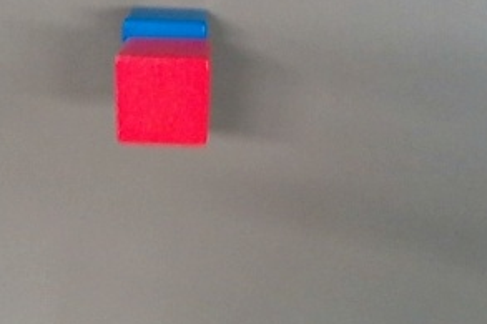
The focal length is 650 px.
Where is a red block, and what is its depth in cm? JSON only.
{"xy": [163, 73], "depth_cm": 33.4}
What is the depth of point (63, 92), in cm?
44.6
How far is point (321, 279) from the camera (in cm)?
48.3
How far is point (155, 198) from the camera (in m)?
0.470
